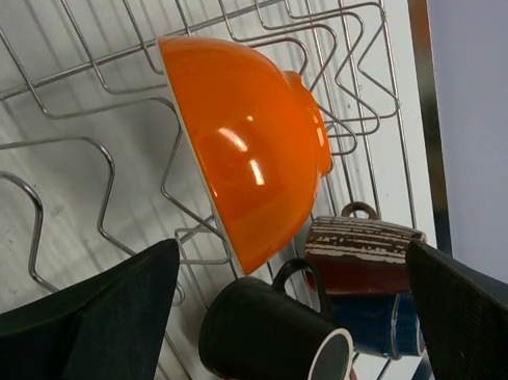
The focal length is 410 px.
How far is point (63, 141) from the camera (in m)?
0.211
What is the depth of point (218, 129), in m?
0.153
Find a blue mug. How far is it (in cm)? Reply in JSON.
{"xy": [381, 323], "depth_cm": 33.1}
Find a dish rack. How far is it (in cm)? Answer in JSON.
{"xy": [74, 174], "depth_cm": 21.6}
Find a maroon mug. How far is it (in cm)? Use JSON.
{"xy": [358, 253], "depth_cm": 30.7}
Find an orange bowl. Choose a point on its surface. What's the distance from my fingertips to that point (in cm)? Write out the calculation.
Where the fingertips would meet: at (288, 231), depth ≈ 14.9 cm
Orange bowl: at (249, 117), depth ≈ 16.2 cm
Forward = object depth − fingertip depth = 16.2 − 14.9 = 1.3 cm
Right of the fingertips ≈ -1.5 cm
Down from the fingertips ≈ -4.3 cm
Distance = √(forward² + right² + down²) = √(1.3² + (-1.5)² + (-4.3)²) = 4.7 cm
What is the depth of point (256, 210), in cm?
16.4
